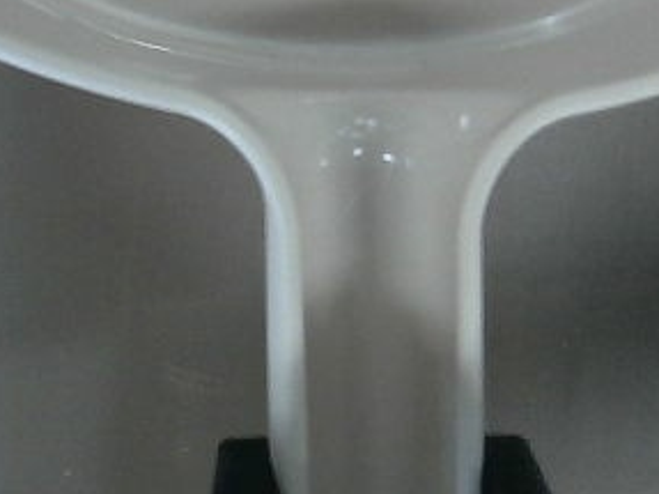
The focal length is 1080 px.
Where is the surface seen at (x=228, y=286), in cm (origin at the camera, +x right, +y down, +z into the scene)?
(-2.4, 0.9, 25.9)

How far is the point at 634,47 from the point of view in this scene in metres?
0.176

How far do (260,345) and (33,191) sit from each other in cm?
6.5

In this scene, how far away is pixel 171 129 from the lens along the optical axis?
0.252 metres

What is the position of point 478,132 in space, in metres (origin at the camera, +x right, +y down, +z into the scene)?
(0.022, -0.017, 0.157)

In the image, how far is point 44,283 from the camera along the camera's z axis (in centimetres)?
25.2

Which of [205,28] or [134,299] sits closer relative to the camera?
[205,28]

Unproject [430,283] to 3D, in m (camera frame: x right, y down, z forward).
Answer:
(0.014, 0.005, 0.154)

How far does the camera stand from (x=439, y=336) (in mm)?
154

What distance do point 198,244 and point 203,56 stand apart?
7.3 cm

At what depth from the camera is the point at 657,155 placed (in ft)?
0.886

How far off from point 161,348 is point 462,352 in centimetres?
12.1

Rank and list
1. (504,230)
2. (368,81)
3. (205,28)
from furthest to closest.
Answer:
(504,230)
(205,28)
(368,81)

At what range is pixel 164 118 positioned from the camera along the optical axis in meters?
0.251

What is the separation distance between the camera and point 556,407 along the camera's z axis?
0.275 metres

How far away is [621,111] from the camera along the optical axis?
0.882 feet

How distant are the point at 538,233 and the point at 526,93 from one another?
113 mm

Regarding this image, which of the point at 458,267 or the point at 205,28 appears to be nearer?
the point at 458,267

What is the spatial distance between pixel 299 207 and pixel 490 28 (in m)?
0.077

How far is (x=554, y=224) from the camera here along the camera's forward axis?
0.269 meters

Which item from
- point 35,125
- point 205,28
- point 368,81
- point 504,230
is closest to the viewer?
point 368,81

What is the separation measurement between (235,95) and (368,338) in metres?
0.041
